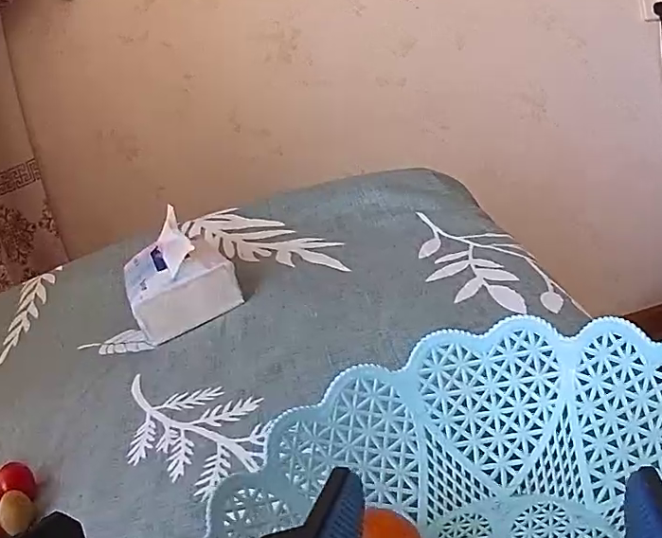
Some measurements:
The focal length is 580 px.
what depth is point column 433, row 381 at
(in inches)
around 10.4 inches

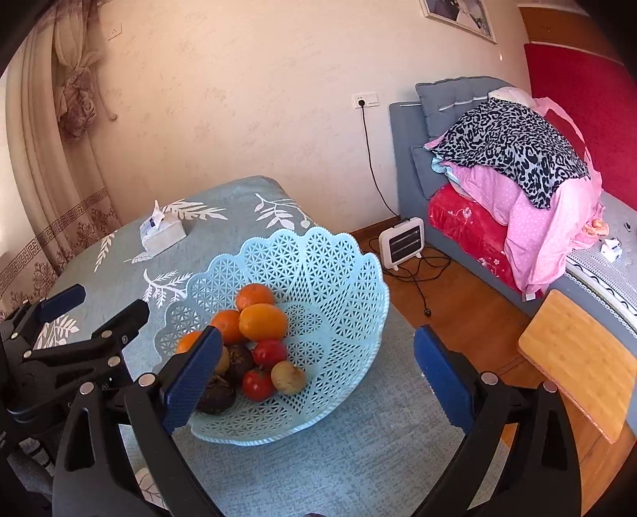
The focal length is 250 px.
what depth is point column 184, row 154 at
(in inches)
around 41.1 inches

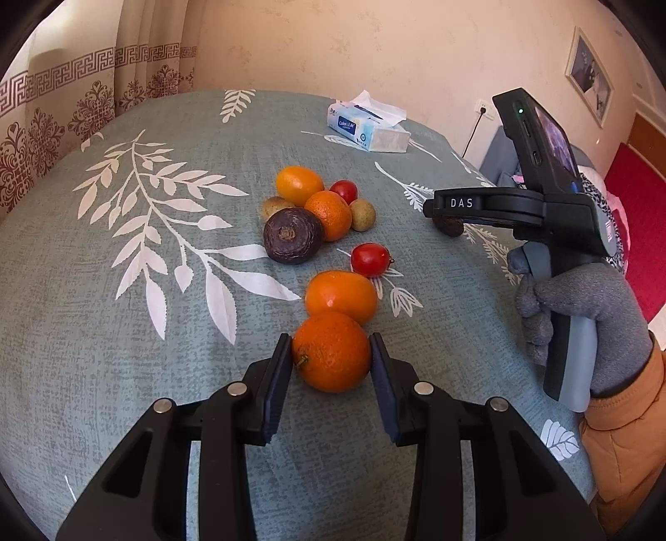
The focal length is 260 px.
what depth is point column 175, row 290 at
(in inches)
around 5.6 inches

